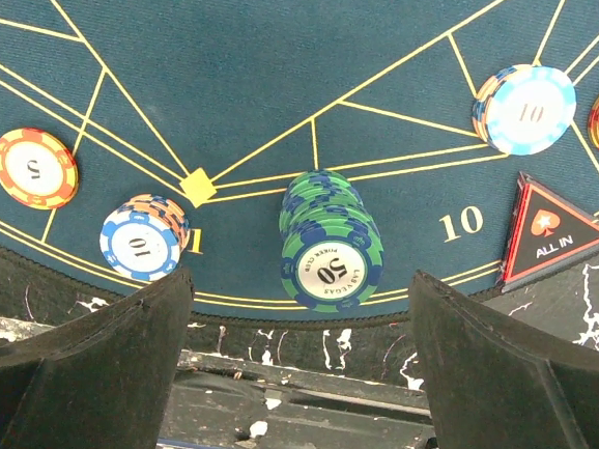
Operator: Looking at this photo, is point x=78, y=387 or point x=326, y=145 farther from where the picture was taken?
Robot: Point x=326, y=145 is the farther one.
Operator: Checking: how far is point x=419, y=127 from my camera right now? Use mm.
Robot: I'd estimate 201 millimeters.
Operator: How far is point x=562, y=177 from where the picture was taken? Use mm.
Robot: Approximately 211 millimeters.
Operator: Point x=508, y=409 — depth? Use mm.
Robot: It's about 77 millimeters away.
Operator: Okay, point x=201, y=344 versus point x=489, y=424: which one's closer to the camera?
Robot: Point x=489, y=424, I think.
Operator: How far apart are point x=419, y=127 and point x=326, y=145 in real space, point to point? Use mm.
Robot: approx 46 millimeters
